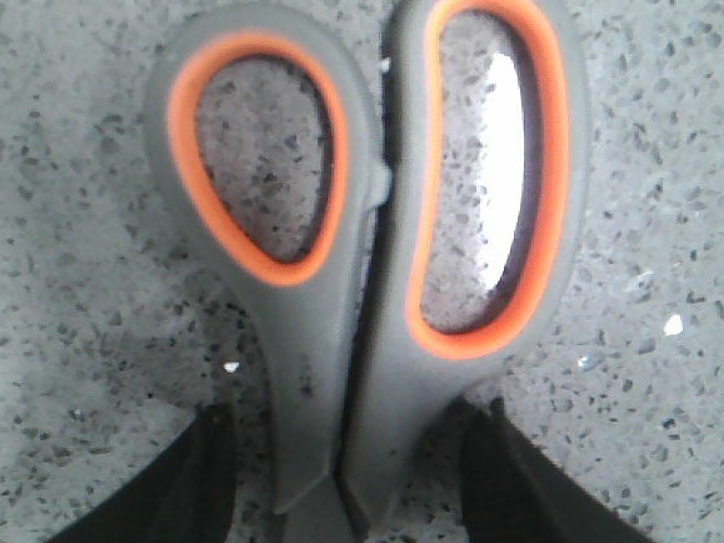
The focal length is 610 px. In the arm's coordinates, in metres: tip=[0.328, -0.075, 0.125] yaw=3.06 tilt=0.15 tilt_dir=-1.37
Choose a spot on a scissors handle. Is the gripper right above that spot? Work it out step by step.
Scissors handle: at (418, 368)
Where the gripper would land: (353, 450)
Error right in the image ≈ 0.012 m
Error up in the image ≈ 0.017 m
Image right, in the arm's axes = (cos(yaw), sin(yaw)) = (cos(3.06), sin(3.06)) = (-0.997, 0.082)
Image up, in the arm's axes = (-sin(yaw), cos(yaw)) = (-0.082, -0.997)
Move = error right · image right + error up · image up = 0.012 · (-0.997, 0.082) + 0.017 · (-0.082, -0.997) = (-0.013, -0.016) m
New position = tip + move = (0.328, -0.075) + (-0.013, -0.016) = (0.315, -0.091) m
Length of the move = √((-0.013)² + (-0.016)²) = 0.021 m
Lined up (within 0.02 m)? 0.021 ≥ 0.02, so no
